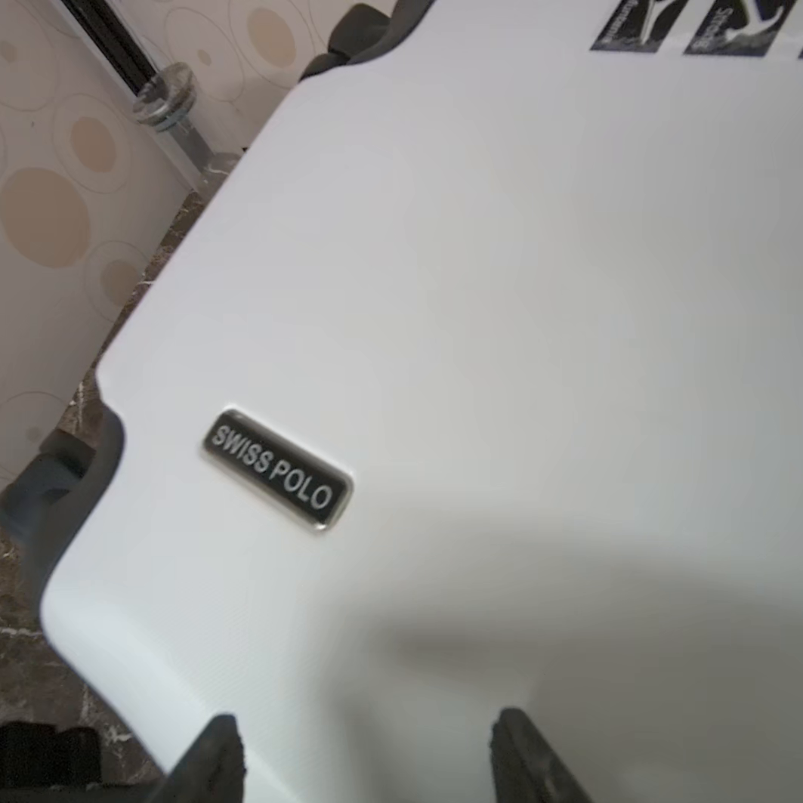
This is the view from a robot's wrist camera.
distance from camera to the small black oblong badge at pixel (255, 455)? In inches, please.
About 6.1 inches
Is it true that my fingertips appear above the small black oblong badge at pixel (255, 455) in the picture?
No
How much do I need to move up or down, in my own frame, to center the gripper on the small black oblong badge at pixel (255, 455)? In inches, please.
0.7 inches up
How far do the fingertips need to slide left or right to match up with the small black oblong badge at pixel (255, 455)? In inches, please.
1.4 inches to the left
